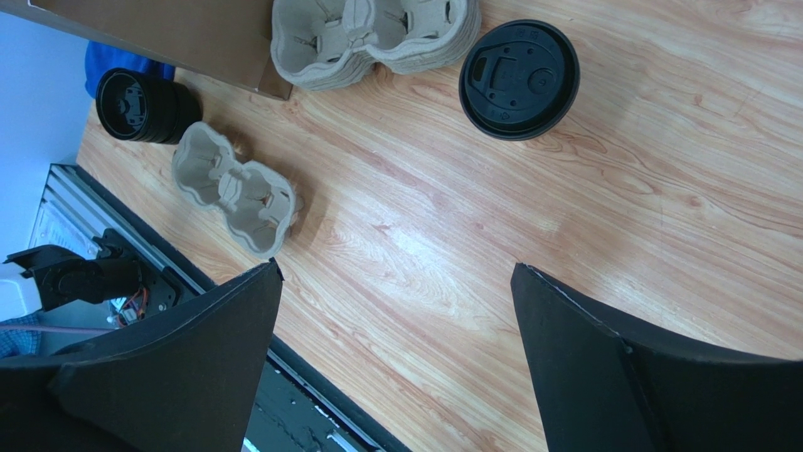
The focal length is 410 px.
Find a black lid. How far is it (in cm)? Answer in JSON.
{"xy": [519, 74], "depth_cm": 29.3}
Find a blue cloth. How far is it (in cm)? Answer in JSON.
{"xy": [104, 58], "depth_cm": 62.1}
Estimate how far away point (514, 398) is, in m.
0.405
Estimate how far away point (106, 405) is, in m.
0.062
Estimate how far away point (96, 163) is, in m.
0.697
